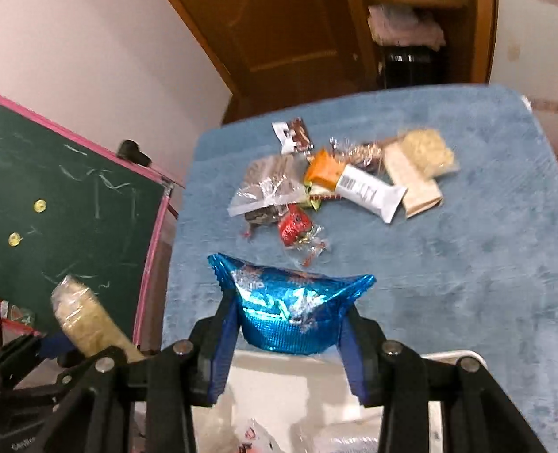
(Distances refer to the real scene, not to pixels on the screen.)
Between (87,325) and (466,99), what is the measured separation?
574mm

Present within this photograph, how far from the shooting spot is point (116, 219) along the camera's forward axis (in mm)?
605

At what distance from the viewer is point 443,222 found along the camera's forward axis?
301 millimetres

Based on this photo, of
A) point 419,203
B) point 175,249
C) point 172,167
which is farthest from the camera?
point 172,167

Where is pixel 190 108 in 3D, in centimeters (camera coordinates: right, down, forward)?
(-45.7, -60.2, 124.6)

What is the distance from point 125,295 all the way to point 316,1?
1.45 meters

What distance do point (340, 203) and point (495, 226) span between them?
0.722ft

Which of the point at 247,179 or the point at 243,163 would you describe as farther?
the point at 243,163

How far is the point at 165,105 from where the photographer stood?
1.08m

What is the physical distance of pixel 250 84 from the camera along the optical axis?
154.6cm

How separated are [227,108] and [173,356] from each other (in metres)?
1.70

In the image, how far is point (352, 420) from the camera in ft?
0.82

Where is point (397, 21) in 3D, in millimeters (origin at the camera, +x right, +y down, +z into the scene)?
(460, -813, 764)

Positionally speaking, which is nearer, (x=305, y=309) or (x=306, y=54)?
(x=305, y=309)

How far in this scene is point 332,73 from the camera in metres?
1.39

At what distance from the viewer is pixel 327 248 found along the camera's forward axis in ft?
1.14

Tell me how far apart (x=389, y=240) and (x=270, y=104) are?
1.44 m

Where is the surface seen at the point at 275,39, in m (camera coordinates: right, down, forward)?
(-0.026, -1.025, 1.233)

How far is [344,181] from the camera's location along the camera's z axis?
13.17 inches

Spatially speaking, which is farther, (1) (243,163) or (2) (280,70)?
(2) (280,70)

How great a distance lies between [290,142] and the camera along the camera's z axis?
429 mm

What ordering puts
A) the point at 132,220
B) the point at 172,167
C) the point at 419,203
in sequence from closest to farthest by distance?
the point at 419,203 → the point at 132,220 → the point at 172,167

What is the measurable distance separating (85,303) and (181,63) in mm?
1389
